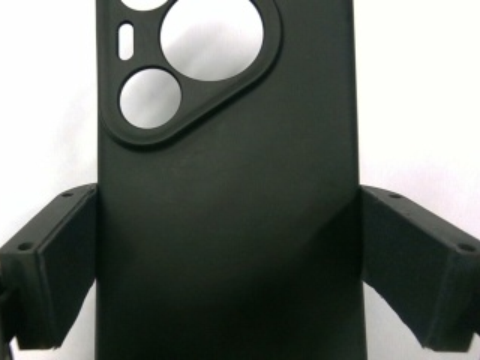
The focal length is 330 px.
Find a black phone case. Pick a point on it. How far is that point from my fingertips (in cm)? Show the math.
Where the fingertips would meet: pixel (227, 201), depth ≈ 11.4 cm
Black phone case: pixel (228, 255), depth ≈ 8.4 cm
Ahead = object depth - fingertip depth = 8.4 - 11.4 = -3.0 cm
Right of the fingertips ≈ -0.2 cm
Down from the fingertips ≈ 1.2 cm
Total distance = sqrt(ahead^2 + right^2 + down^2) = sqrt((-3.0)^2 + (-0.2)^2 + 1.2^2) = 3.2 cm
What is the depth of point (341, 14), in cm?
8.6
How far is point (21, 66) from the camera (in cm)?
14.5
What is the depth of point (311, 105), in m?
0.09
